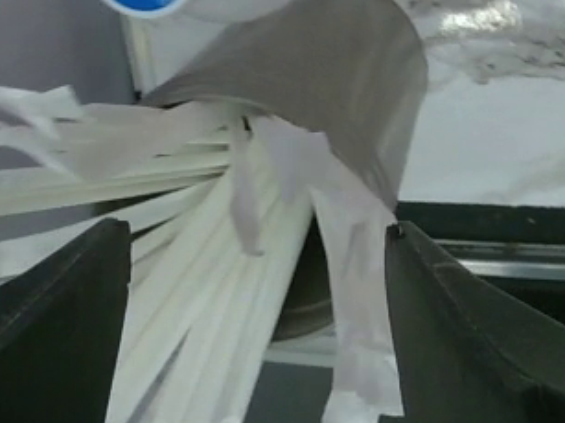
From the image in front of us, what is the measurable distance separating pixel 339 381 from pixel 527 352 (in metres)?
0.12

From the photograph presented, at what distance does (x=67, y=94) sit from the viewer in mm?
168

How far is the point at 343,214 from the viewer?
21.6 centimetres

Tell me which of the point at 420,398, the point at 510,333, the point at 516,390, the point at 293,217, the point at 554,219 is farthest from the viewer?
the point at 554,219

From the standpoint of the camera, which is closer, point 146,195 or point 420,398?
point 420,398

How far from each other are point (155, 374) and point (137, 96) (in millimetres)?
226

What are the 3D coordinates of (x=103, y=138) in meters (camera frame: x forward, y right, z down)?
(0.196, -0.049, -0.020)

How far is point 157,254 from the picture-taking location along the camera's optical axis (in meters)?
0.28

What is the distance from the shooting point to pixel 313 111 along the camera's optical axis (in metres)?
0.23

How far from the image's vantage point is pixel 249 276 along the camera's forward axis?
27.5cm

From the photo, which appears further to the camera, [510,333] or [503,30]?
[503,30]

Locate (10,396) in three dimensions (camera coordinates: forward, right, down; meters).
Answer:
(0.086, -0.032, 0.021)

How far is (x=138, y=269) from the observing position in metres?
0.28

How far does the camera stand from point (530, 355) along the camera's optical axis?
78 mm

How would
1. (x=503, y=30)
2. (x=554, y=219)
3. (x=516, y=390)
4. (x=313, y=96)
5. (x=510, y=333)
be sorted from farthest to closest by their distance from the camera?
(x=554, y=219), (x=503, y=30), (x=313, y=96), (x=510, y=333), (x=516, y=390)

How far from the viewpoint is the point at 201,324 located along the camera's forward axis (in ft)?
0.88

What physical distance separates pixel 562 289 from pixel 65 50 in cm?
30.2

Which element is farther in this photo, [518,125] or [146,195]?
[518,125]

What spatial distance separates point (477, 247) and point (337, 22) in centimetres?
16.8

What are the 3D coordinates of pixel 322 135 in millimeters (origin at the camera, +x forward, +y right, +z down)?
(214, 12, -23)

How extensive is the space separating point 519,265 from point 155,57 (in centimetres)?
23.9

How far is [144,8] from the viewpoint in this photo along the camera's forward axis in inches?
6.21
